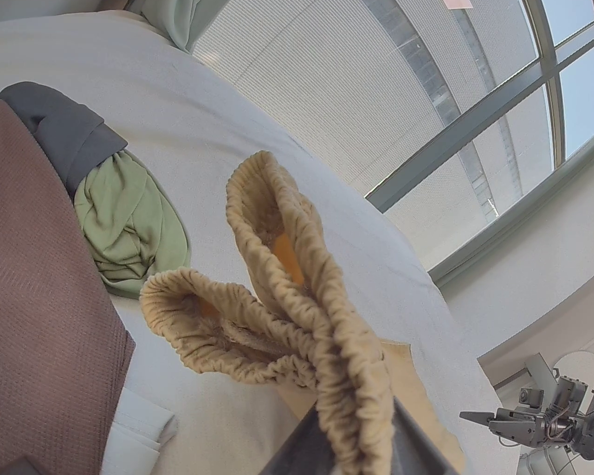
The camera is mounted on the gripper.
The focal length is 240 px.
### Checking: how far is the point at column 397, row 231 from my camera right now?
That's 1.458 m.

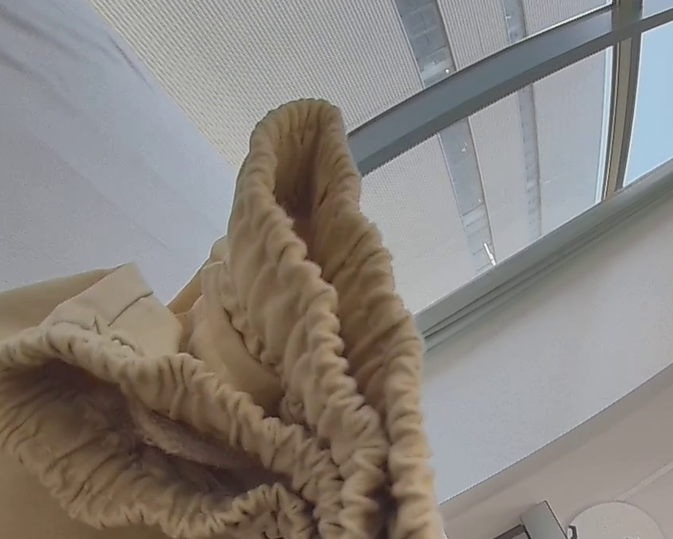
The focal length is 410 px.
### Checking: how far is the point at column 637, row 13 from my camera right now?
That's 1.283 m.

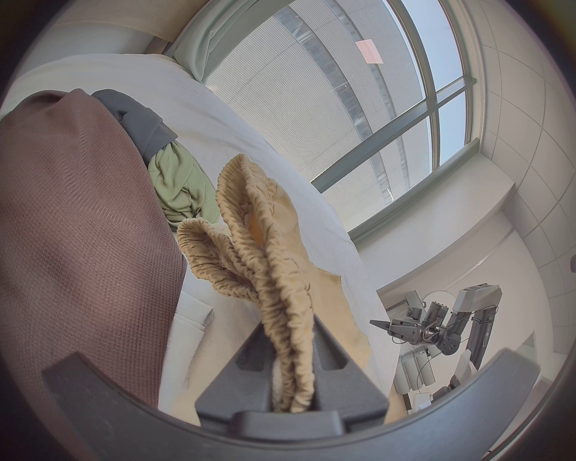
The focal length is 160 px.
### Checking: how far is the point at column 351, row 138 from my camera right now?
That's 1.250 m.

